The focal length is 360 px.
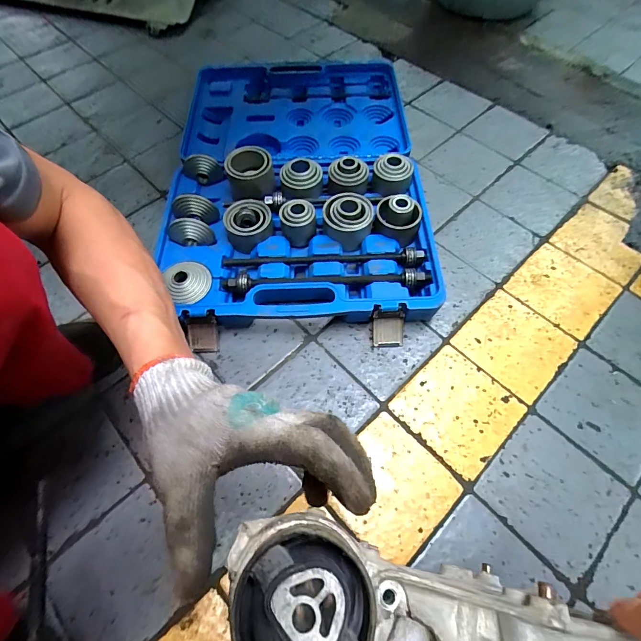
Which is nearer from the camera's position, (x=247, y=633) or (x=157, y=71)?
(x=247, y=633)

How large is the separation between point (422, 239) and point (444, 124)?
0.377 m

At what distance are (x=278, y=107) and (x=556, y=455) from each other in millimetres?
854

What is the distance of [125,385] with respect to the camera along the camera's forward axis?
21.51 inches

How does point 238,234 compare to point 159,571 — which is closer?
point 159,571

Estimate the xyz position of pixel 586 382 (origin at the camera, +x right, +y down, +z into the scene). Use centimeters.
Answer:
(40.3, 9.4, 54.6)

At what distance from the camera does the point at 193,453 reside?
0.231 m

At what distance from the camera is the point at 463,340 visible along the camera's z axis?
586 millimetres

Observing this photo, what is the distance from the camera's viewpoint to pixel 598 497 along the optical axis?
47.1 centimetres

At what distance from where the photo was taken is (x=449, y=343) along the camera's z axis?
1.923 ft

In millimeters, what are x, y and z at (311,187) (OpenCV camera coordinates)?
(-17, -250, 679)

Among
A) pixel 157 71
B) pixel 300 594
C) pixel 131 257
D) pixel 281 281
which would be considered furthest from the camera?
pixel 157 71

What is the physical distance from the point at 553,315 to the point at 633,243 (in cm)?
24.3

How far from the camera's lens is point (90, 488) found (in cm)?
49.1

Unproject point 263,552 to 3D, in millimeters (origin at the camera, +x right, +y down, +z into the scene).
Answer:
(-27, 110, 171)

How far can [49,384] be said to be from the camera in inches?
16.26

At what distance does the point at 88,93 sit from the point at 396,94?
80.3cm

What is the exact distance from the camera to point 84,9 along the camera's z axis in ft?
3.550

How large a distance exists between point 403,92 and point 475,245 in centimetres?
54.1

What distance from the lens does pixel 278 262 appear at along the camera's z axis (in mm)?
619

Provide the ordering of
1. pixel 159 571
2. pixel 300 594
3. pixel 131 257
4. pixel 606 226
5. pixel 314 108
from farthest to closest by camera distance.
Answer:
pixel 314 108
pixel 606 226
pixel 159 571
pixel 131 257
pixel 300 594

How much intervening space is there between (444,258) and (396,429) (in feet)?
1.080

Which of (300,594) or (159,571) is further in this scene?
(159,571)
